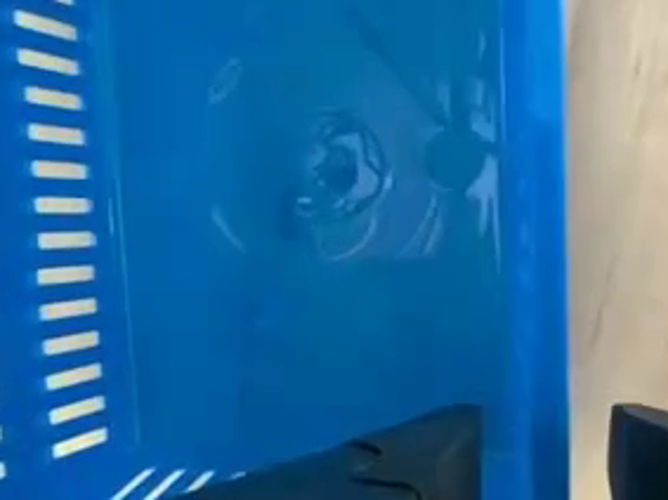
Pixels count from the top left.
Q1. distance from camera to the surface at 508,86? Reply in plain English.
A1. It's 155 mm away.

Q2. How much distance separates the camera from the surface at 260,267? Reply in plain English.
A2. Looks like 175 mm.

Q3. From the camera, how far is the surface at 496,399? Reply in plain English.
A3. Roughly 156 mm from the viewpoint.

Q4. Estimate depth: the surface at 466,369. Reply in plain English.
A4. Approximately 159 mm.

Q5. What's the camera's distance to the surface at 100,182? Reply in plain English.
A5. Its depth is about 181 mm.

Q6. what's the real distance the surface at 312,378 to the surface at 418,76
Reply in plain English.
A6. I get 69 mm.

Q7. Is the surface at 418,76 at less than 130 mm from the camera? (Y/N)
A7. N

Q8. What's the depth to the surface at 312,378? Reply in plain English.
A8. The camera is 171 mm from the surface at 312,378.

